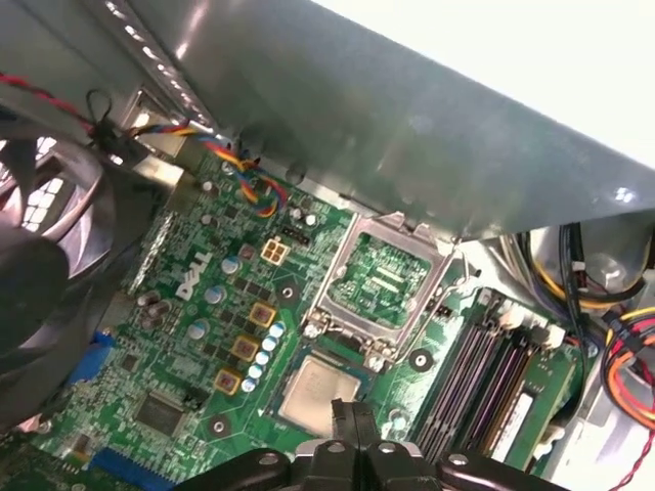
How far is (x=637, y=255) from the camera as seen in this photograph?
217 mm

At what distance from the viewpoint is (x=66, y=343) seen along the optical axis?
14.7 cm

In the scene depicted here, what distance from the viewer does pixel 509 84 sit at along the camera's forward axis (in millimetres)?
66

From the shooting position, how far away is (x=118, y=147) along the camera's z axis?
4.52 inches

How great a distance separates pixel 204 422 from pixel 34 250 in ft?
0.424

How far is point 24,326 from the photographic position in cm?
11.3

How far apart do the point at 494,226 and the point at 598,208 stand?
0.051 meters

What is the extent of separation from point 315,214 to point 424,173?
0.301ft

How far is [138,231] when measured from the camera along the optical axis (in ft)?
0.498

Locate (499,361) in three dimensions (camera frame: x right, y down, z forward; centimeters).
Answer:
(8.5, 5.5, 19.9)

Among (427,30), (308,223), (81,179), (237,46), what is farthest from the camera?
(308,223)

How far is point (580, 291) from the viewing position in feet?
0.651

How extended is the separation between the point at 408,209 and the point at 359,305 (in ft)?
0.186

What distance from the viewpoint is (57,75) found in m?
0.127

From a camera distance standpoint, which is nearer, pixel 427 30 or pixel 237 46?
pixel 427 30

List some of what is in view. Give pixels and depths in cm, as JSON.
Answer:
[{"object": "cpu", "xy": [318, 393], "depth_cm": 19.6}, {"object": "cooling fan", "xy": [41, 257], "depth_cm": 10.9}, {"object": "green motherboard", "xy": [195, 339], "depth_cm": 20.3}]

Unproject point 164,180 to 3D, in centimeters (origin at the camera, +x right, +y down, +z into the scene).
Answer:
(-7.1, -3.1, 17.6)

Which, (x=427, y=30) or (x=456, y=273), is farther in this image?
(x=456, y=273)
